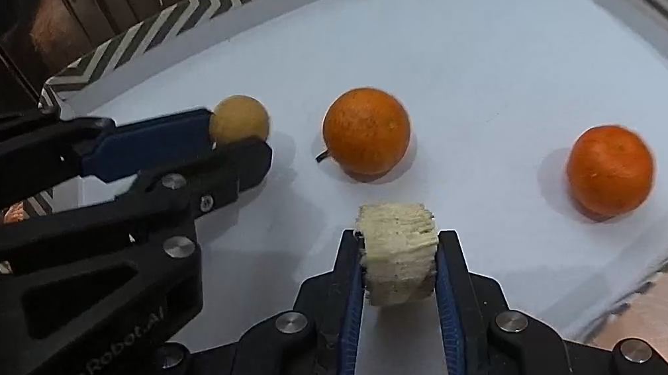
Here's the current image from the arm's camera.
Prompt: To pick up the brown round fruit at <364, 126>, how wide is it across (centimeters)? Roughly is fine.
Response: 3

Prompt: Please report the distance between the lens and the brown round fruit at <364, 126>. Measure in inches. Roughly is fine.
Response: 5

